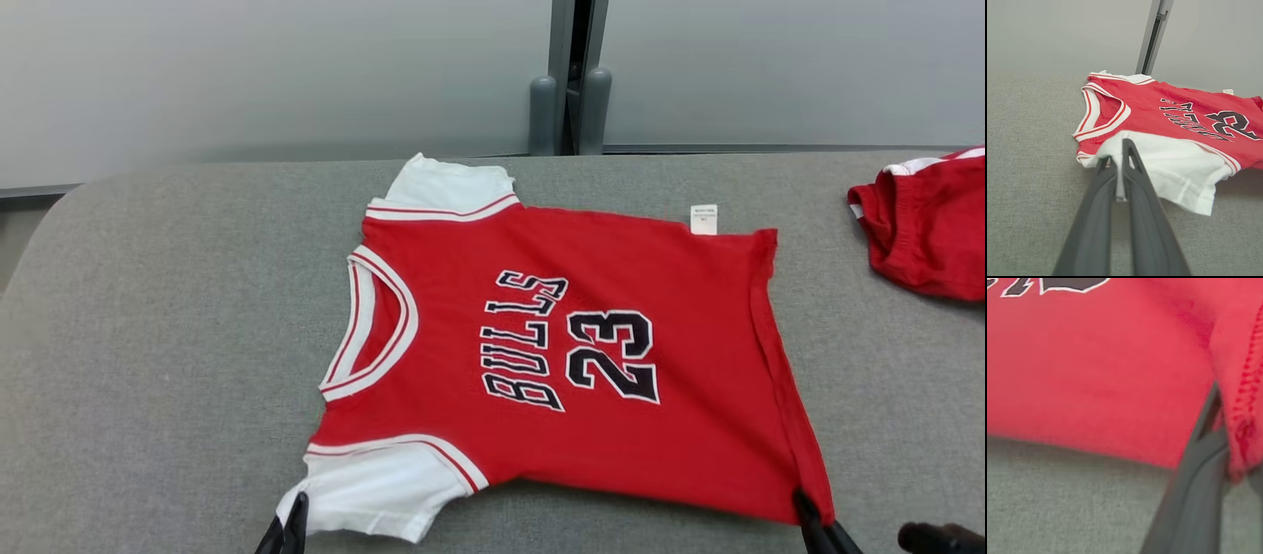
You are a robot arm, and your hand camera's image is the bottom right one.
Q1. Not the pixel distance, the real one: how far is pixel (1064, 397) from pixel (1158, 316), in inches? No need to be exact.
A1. 2 in

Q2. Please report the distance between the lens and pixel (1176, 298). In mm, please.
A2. 173 mm

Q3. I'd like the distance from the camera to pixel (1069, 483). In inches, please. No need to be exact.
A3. 7 in

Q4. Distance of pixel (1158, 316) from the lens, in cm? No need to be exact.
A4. 18 cm

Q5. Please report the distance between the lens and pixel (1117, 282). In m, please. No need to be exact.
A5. 0.21 m

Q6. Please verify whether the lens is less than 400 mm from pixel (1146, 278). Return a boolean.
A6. true

